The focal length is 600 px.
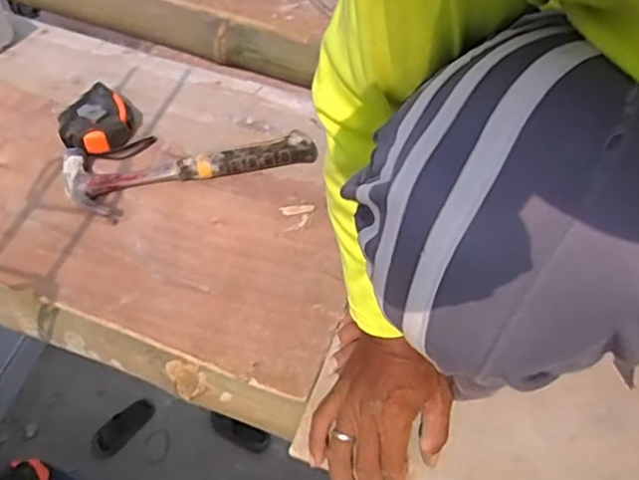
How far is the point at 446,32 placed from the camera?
272 millimetres

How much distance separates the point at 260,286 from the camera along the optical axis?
24.40 inches

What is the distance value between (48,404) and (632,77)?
109.94 inches

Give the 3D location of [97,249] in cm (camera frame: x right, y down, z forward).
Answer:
(-23.4, 1.0, 63.3)

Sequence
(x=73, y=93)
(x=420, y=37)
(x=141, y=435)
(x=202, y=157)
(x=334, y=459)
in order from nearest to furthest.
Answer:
(x=420, y=37), (x=334, y=459), (x=202, y=157), (x=73, y=93), (x=141, y=435)

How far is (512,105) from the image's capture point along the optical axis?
0.192 metres

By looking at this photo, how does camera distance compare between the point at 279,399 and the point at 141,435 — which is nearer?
the point at 279,399

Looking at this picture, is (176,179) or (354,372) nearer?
(354,372)

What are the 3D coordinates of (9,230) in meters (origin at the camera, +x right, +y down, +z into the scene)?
(-0.331, -0.010, 0.643)

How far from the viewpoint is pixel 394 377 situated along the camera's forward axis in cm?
48.9

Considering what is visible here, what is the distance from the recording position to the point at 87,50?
827mm

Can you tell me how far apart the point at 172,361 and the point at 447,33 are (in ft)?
1.385

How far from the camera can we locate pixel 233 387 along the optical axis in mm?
564

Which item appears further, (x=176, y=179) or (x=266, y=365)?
(x=176, y=179)

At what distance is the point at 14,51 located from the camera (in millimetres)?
815

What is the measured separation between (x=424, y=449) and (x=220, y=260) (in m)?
0.279

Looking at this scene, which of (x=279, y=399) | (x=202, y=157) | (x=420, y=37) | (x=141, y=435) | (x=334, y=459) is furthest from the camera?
(x=141, y=435)

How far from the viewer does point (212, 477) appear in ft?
7.922

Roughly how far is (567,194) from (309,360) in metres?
0.426

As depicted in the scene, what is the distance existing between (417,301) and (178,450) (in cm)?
255.2

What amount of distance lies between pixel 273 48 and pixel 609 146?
0.746 m

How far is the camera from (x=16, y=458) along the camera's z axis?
2398 millimetres

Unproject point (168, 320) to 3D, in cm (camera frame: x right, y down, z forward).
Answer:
(-14.7, 7.8, 58.8)
